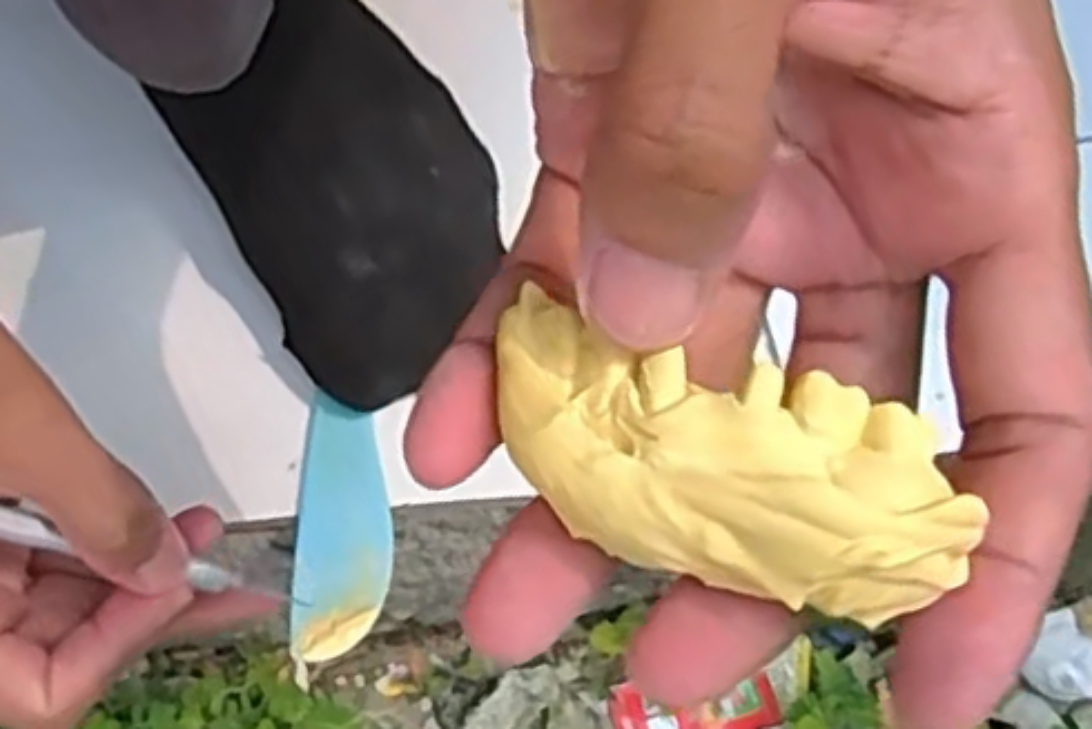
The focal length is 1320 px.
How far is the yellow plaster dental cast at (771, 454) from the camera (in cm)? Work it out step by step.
Endpoints: (498, 391), (983, 541)
Actual size: about 6.3 cm
Apparent size = sqrt((983 - 498)^2 + (541 - 391)^2) = 508 px
Depth = focal length * actual size / apparent size = 1320 * 6.3 / 508 = 16.4 cm
